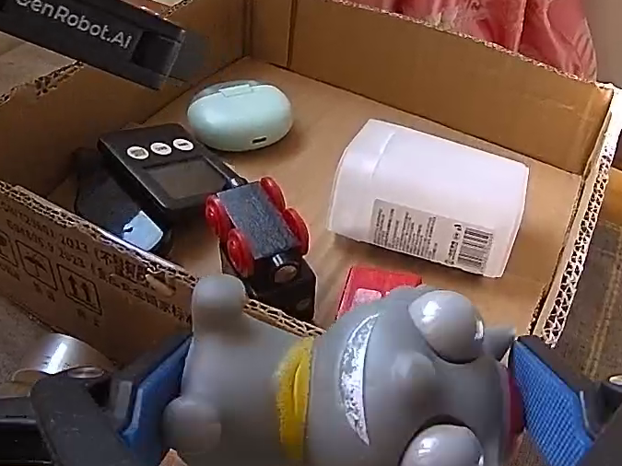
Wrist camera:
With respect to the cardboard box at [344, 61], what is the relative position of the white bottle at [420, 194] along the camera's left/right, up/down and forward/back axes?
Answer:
Right by 0.036 metres, down by 0.083 metres, back by 0.138 metres.
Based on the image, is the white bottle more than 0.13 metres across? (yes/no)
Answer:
No.
